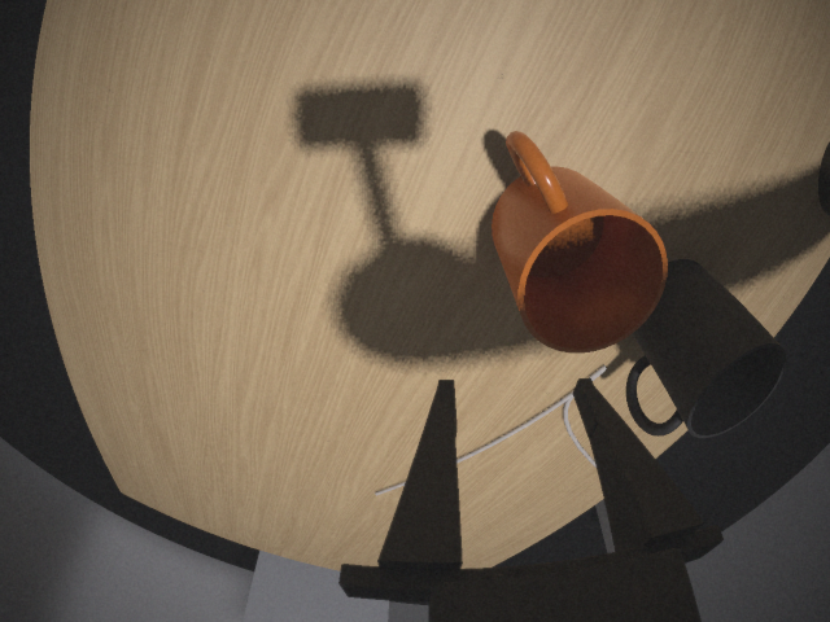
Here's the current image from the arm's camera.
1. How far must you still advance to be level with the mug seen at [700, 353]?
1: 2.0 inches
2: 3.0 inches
1
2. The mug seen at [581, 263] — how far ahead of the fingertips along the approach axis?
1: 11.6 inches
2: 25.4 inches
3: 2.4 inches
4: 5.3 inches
4
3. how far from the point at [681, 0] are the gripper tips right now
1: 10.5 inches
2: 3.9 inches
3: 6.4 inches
1
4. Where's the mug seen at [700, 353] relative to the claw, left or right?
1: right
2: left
1
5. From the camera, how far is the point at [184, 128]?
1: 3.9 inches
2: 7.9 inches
2
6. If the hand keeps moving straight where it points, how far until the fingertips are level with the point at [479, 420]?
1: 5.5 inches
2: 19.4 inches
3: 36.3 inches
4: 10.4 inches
1
